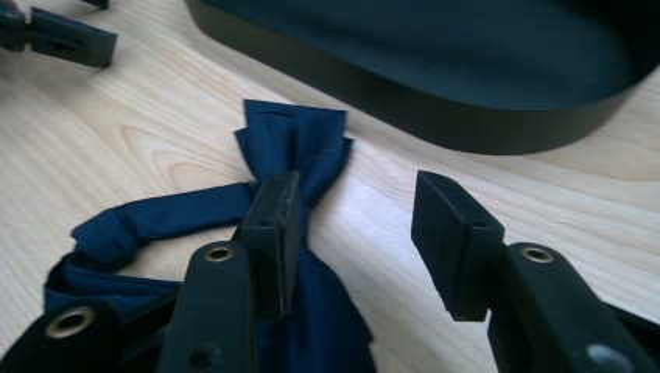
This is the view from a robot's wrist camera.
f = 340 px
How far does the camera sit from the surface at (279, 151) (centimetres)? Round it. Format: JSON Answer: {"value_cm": 15}
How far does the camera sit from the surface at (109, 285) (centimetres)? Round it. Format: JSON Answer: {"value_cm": 12}
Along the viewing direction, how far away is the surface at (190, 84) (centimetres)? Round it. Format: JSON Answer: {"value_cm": 20}
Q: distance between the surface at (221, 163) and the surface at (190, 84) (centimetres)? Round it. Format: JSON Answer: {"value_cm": 7}
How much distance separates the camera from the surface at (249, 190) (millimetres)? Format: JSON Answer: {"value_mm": 152}
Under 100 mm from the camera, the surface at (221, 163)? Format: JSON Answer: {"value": false}
